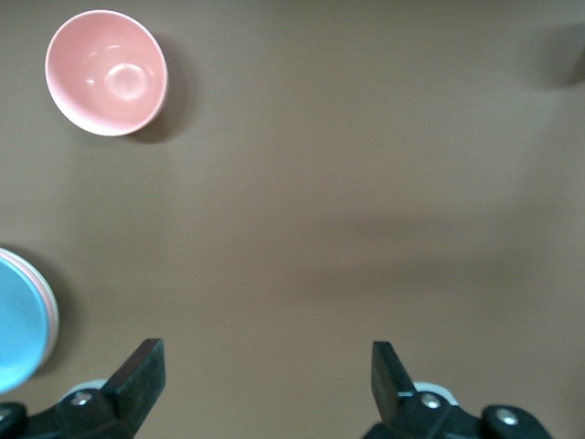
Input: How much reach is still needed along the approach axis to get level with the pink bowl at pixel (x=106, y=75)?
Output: About 311 mm
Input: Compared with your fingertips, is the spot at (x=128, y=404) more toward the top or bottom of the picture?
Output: Bottom
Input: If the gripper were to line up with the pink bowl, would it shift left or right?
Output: Left
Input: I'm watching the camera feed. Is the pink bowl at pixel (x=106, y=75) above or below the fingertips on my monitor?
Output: Above
